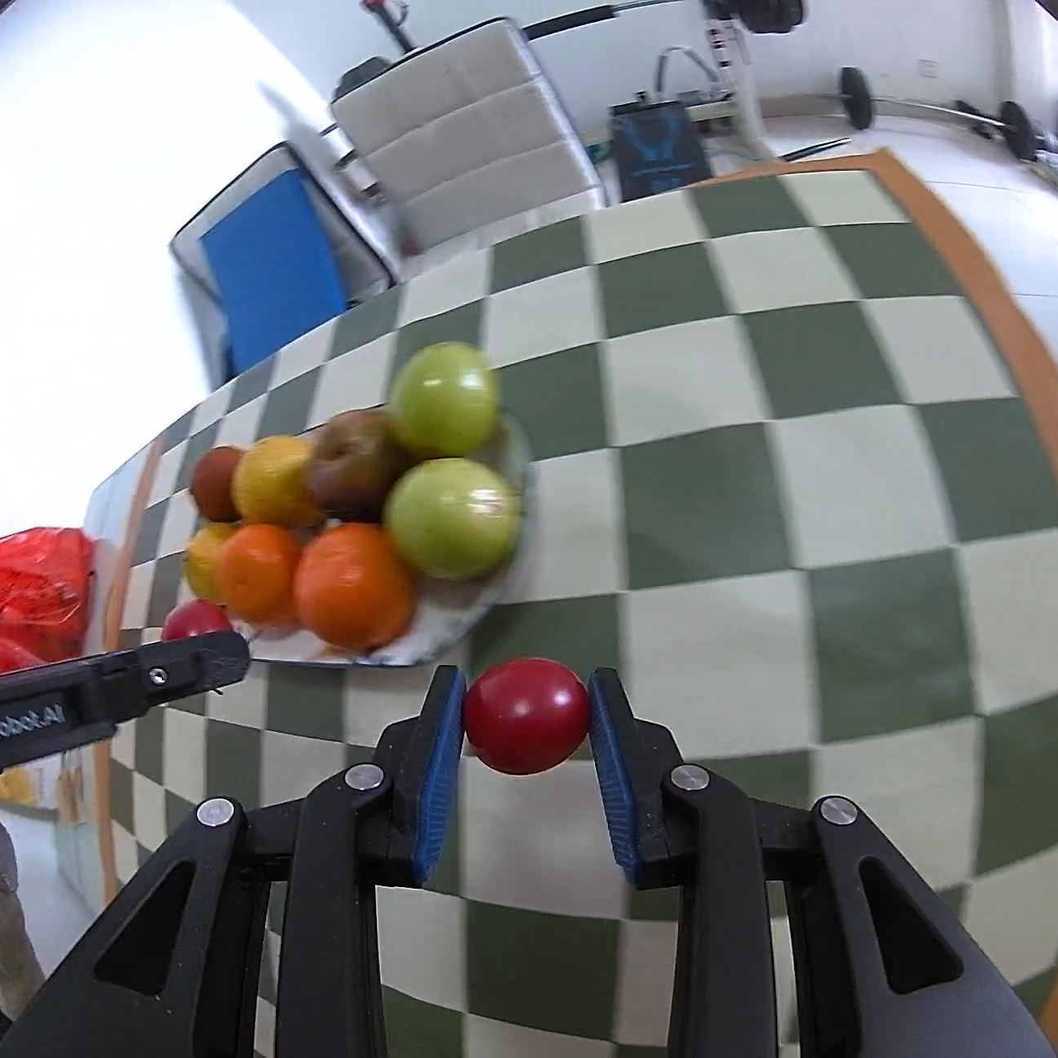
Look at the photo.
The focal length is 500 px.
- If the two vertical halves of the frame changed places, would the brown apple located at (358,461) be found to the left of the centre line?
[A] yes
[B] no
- [B]
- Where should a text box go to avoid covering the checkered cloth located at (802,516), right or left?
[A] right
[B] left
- [B]
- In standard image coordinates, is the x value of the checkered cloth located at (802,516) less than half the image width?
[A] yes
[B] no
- [B]
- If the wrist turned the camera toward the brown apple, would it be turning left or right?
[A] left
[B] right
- [A]
